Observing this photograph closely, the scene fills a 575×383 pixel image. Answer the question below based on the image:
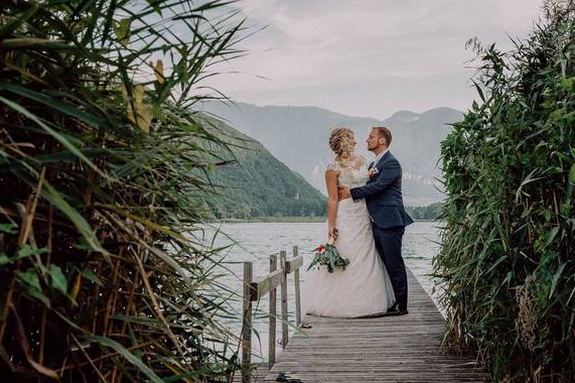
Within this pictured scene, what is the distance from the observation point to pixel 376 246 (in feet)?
23.5

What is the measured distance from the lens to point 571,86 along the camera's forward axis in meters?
2.32

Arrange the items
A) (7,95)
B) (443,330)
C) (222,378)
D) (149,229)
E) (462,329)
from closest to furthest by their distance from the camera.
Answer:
1. (7,95)
2. (149,229)
3. (222,378)
4. (462,329)
5. (443,330)

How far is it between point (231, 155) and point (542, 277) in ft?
5.57

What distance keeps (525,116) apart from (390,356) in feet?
8.84

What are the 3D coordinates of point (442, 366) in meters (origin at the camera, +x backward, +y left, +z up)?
(-4.43, -1.35, -1.52)

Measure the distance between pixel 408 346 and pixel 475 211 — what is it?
6.60 ft

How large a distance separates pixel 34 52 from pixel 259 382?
3.95m

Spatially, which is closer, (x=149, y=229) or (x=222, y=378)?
(x=149, y=229)

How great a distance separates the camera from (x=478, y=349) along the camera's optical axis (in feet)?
13.5

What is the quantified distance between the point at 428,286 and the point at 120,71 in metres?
10.5

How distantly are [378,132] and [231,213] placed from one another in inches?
190

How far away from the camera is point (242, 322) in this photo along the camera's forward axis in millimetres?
2141

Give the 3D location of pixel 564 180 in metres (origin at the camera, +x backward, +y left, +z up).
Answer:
(-2.63, -1.46, 0.06)

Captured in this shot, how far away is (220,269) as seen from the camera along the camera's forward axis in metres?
2.43

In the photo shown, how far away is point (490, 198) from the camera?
137 inches

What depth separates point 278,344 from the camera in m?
8.88

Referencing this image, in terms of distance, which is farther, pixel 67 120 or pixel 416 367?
pixel 416 367

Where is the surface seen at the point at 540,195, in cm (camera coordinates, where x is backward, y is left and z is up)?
(-300, -152, -2)

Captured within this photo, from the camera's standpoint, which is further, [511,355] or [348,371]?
[348,371]

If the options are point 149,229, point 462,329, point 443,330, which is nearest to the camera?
point 149,229

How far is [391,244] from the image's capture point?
22.8ft

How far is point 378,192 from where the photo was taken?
6.90 meters
